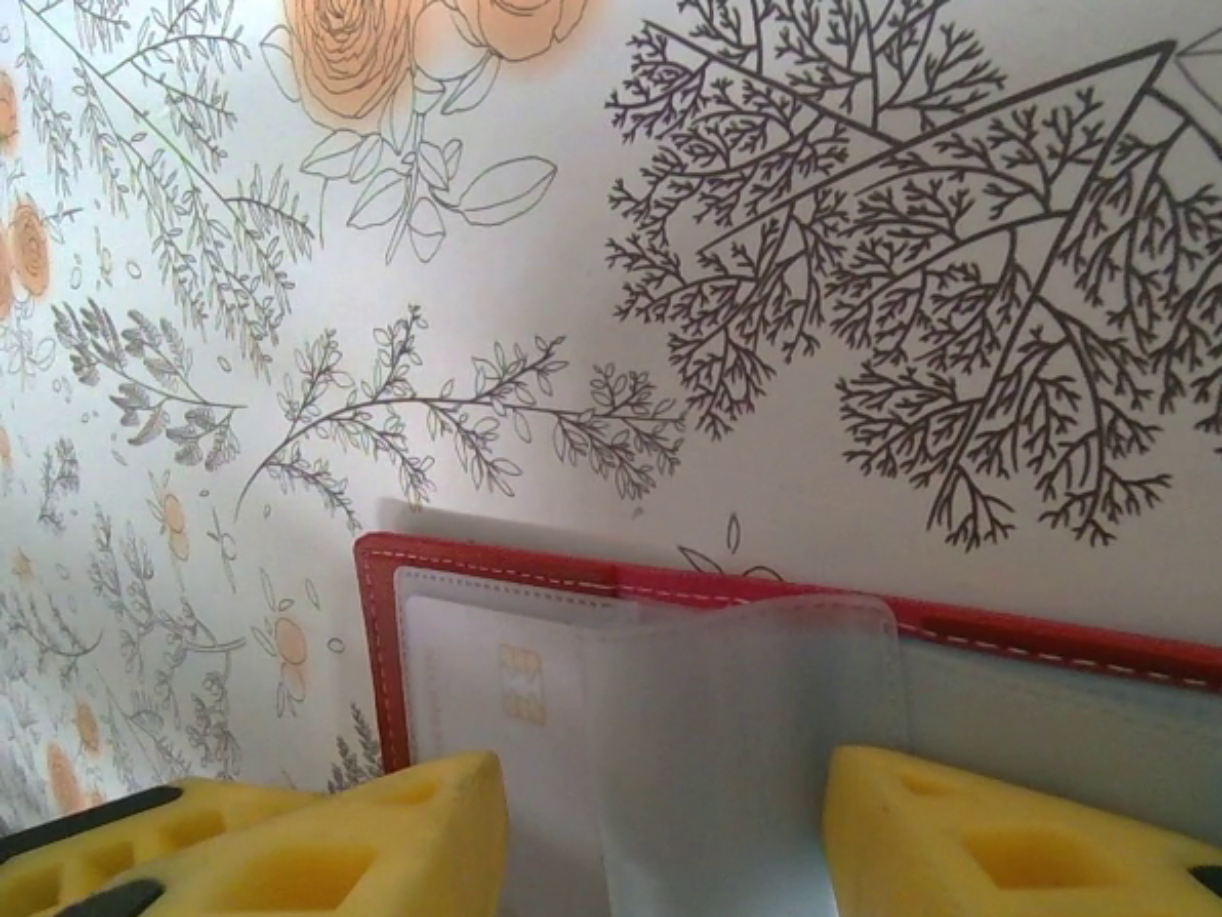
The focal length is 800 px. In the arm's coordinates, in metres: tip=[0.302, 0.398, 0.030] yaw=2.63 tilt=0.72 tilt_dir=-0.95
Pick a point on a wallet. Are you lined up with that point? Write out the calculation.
Wallet: at (663, 710)
Where the gripper would land if lowered straight down: (698, 766)
Offset right in the image: about -0.004 m
Offset up in the image: about 0.007 m
Image right, in the arm's axes = (cos(yaw), sin(yaw)) = (cos(2.63), sin(2.63)) = (-0.872, 0.490)
Image up, in the arm's axes = (-sin(yaw), cos(yaw)) = (-0.490, -0.872)
Move = offset right * image right + offset up * image up = -0.004 * (-0.872, 0.490) + 0.007 * (-0.490, -0.872) = (0.000, -0.008) m
Target = tip + move = (0.302, 0.398) + (0.000, -0.008) = (0.302, 0.390) m
Distance to move = sqrt(0.000^2 + (-0.008)^2) = 0.008 m
Lined up (within 0.02 m)? 0.008 < 0.02, so yes
